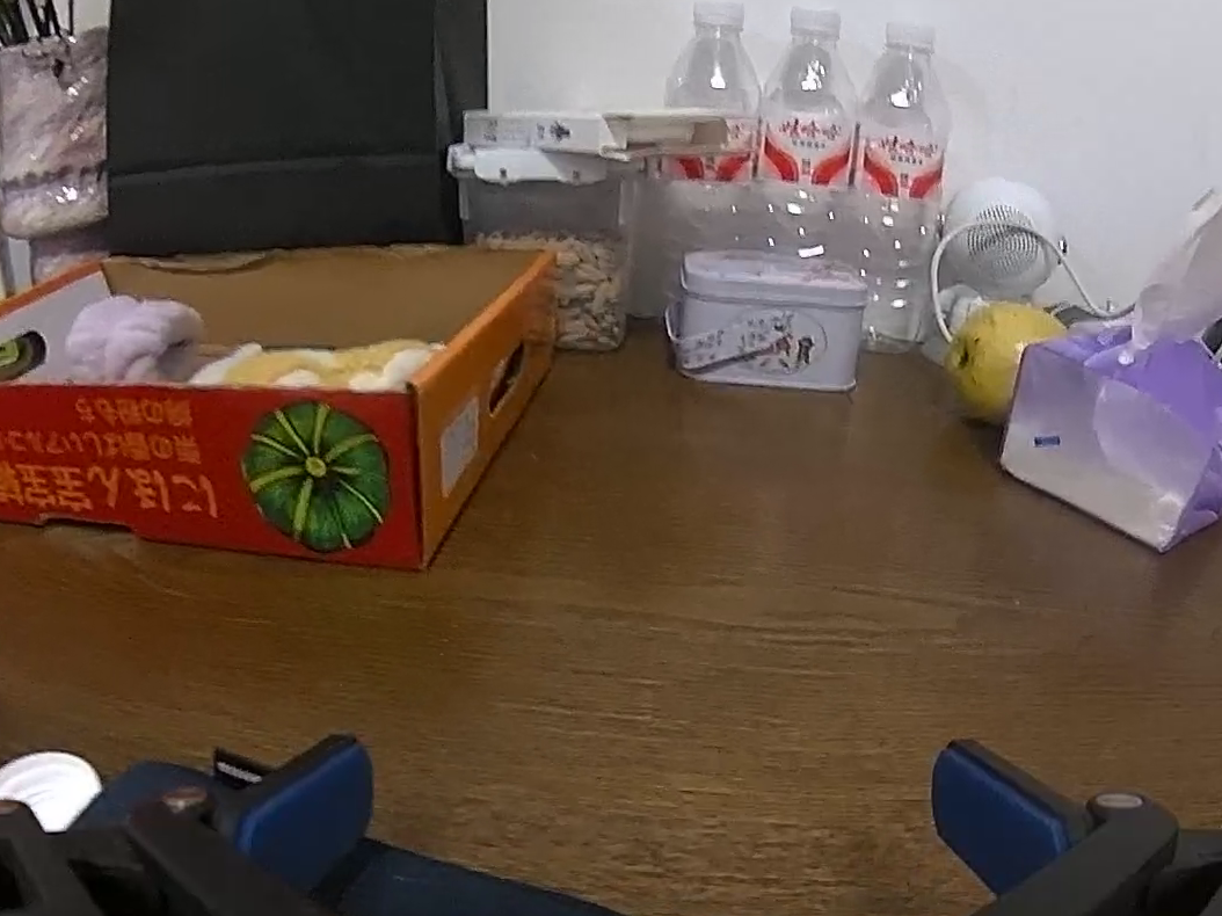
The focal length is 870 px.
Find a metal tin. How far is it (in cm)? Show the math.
Position in the image: (771, 331)
Edges: (673, 312), (863, 327)
Span in the image = sqrt((863 - 673)^2 + (327 - 312)^2) = 191 px
Physical span: about 10.9 cm
Depth = focal length * physical span / span in the image = 870 * 10.9 / 191 = 49.6 cm
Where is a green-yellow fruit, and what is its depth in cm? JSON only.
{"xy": [988, 362], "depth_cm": 42.7}
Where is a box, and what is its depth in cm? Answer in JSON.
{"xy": [187, 470], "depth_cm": 28.8}
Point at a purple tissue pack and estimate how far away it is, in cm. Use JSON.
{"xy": [1133, 423], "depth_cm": 34.4}
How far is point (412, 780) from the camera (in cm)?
22.0
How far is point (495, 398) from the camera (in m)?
0.368
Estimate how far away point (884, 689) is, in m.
0.263
